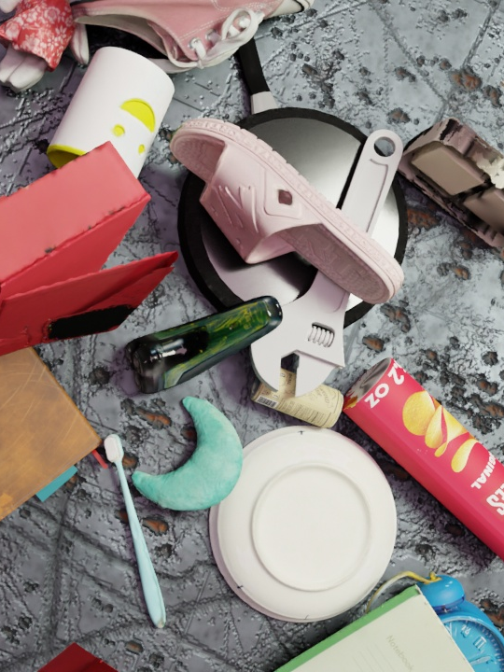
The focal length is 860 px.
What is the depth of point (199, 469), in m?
0.77
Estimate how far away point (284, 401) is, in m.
0.78
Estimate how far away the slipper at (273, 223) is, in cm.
73.7
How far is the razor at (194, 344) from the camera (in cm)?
75.8
